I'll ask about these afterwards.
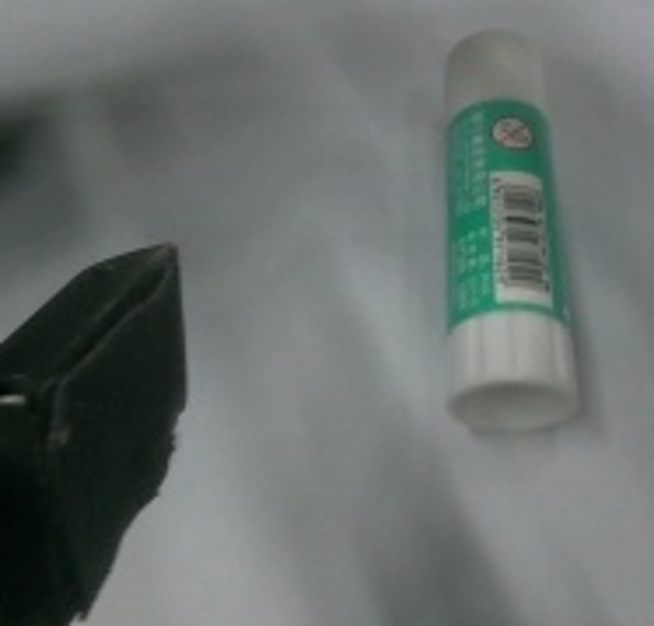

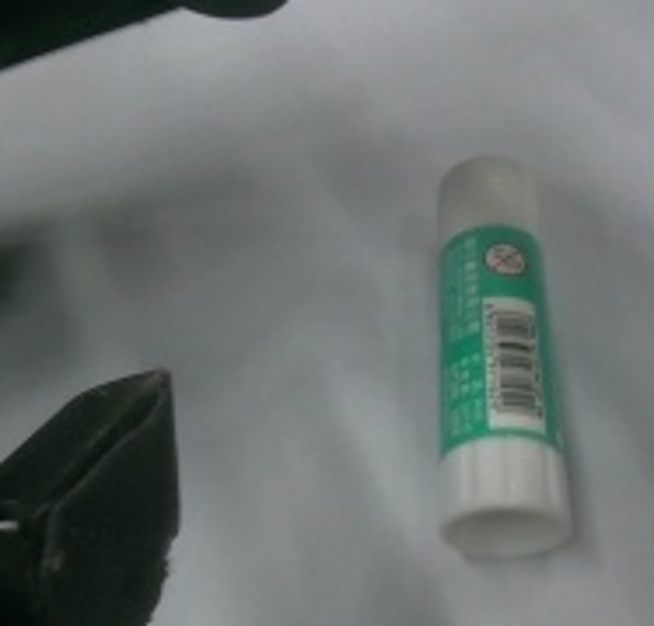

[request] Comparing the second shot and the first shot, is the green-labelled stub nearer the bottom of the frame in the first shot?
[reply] no
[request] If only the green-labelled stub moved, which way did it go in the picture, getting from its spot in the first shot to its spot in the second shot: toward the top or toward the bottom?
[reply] toward the bottom
